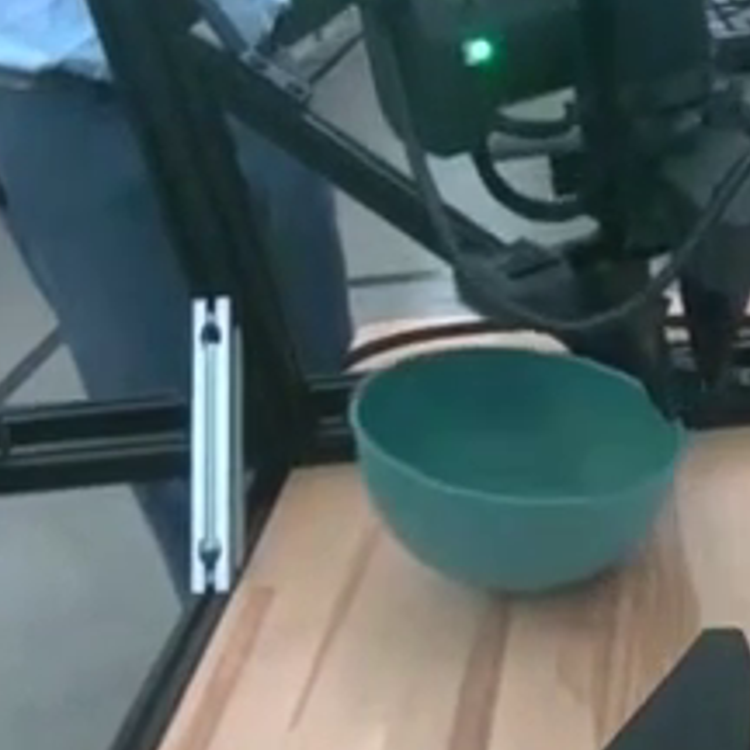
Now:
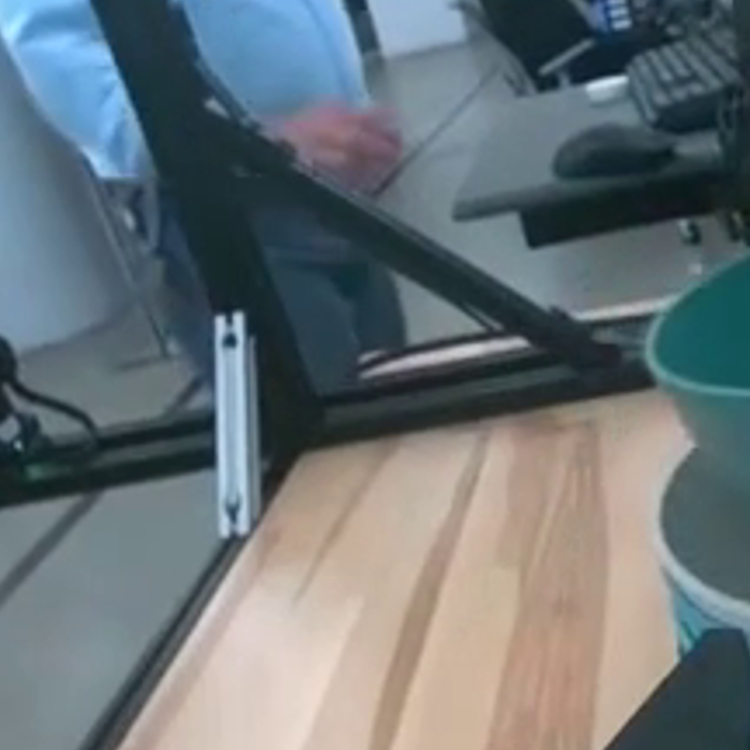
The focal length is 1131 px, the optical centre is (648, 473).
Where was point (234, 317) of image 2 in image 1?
[217, 304]
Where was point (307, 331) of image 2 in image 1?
[306, 319]
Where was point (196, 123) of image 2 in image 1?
[178, 50]
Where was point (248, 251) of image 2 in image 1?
[240, 221]
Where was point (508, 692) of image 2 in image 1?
out of view
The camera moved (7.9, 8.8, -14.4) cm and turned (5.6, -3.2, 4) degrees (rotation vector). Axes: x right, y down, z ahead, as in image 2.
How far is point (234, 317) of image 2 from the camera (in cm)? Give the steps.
Same point in image 1: (217, 304)
Lens distortion: small
Without the rotation = (217, 304) rotated by (-5.6, 3.2, -4) degrees = (285, 445)
Parallax in y = 445 - 317 = 128 px
Pixels from centre = 445 - 473 = -28 px
Depth = (focal length * move down - pixels from centre * move ahead) / parallax = (1131 * 8.8 - (-28) * (-14.4)) / 128 = (9952.8 - 403.2) / 128 = 9549.6 / 128 = 74.6 cm
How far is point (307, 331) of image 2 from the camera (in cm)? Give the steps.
Same point in image 1: (306, 319)
Lens distortion: small
Without the rotation = (306, 319) rotated by (-5.6, 3.2, -4) degrees = (370, 453)
Parallax in y = 453 - 331 = 122 px
Pixels from centre = 453 - 473 = -20 px
Depth = (focal length * move down - pixels from centre * move ahead) / parallax = (1131 * 8.8 - (-20) * (-14.4)) / 122 = (9952.8 - 288) / 122 = 9664.8 / 122 = 79.2 cm
